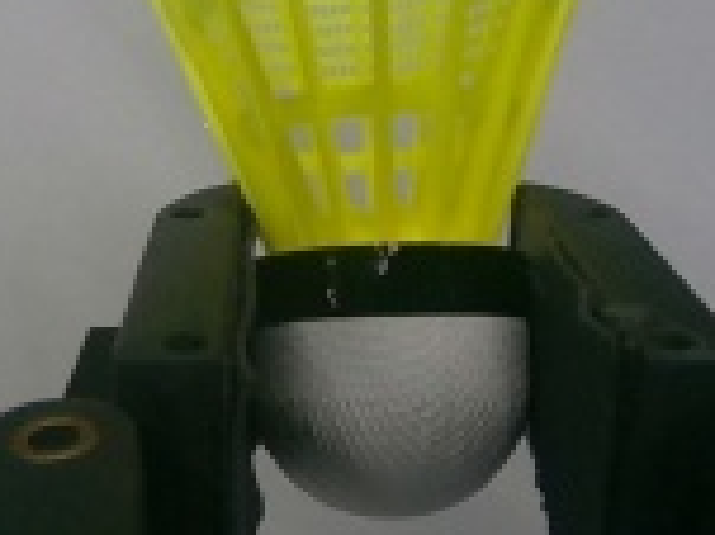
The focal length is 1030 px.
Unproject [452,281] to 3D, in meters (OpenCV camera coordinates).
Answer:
(0.008, 0.001, 0.090)

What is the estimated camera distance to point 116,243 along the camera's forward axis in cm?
17.5

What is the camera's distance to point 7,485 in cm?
6.3

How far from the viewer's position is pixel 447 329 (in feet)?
0.293

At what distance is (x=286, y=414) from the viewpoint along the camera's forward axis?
0.289 feet

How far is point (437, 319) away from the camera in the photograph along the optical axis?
89 millimetres

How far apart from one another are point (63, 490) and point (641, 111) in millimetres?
174

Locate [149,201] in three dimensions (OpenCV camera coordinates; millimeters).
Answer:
(-37, -12, 181)

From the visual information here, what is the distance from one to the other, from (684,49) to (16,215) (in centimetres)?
14.4

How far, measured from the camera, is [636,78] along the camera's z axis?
0.218 m

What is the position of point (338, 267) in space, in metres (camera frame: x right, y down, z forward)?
(-0.002, 0.000, 0.090)

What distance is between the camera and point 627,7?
0.750ft

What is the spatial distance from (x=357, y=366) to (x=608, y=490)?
2.2cm

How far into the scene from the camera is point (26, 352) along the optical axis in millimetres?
162

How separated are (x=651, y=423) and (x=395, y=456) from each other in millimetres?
22

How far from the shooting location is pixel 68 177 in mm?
181
